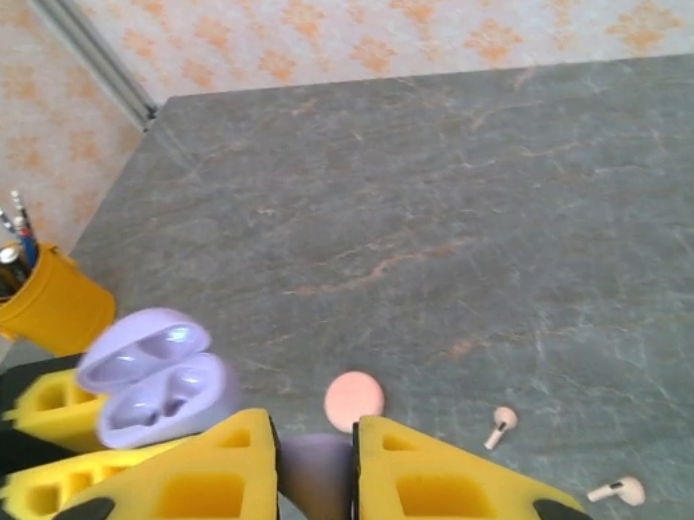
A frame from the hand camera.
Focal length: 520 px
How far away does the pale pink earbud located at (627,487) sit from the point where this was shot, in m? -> 0.327 m.
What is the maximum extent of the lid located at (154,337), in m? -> 0.044 m.
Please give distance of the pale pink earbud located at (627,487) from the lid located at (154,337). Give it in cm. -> 31.6 cm.
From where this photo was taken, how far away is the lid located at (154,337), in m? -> 0.176 m.
